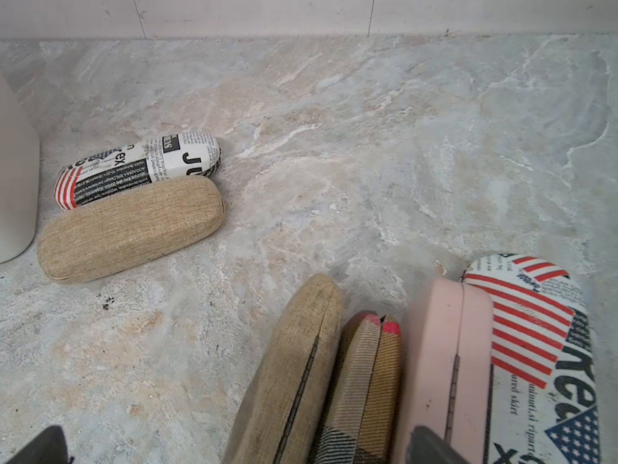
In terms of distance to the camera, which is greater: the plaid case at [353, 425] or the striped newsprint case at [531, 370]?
striped newsprint case
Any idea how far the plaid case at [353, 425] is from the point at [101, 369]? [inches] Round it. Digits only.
7
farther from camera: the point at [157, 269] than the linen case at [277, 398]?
Yes.
